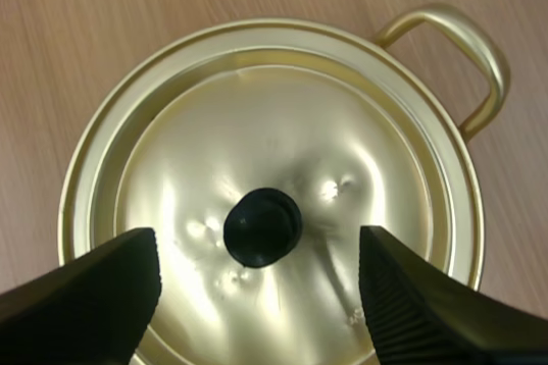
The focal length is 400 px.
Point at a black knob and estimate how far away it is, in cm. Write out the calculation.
Position in the image: (262, 228)
Opposite edges: (233, 258), (292, 199)
Size in pixels = sqrt((292 - 233)^2 + (258 - 199)^2) = 83 px
Physical size ≈ 3.0 cm
Depth = focal length * physical size / size in pixels = 400 * 3.0 / 83 = 14.5 cm
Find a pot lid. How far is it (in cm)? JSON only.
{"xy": [272, 126], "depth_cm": 17.0}
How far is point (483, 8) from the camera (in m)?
0.229
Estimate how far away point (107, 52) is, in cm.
24.0
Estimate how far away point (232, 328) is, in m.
0.156
